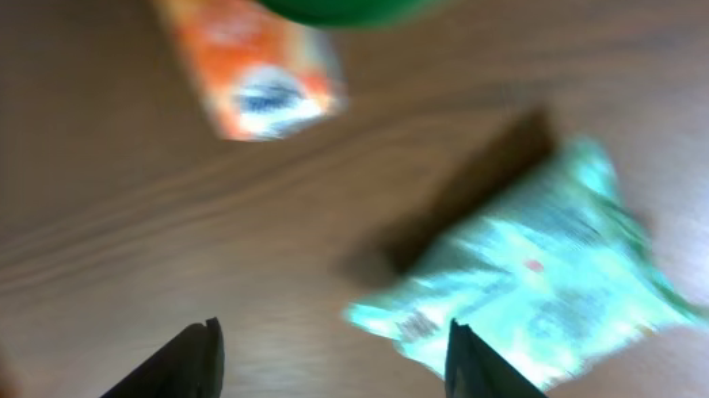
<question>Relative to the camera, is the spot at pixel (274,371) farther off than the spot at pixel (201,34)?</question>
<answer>yes</answer>
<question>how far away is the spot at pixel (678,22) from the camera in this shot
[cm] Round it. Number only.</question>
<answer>15</answer>
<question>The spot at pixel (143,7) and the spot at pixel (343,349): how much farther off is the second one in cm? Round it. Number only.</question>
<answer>5</answer>
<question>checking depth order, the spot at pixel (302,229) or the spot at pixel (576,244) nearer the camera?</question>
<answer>spot at pixel (576,244)</answer>
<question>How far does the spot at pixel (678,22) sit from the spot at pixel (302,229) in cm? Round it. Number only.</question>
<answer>17</answer>
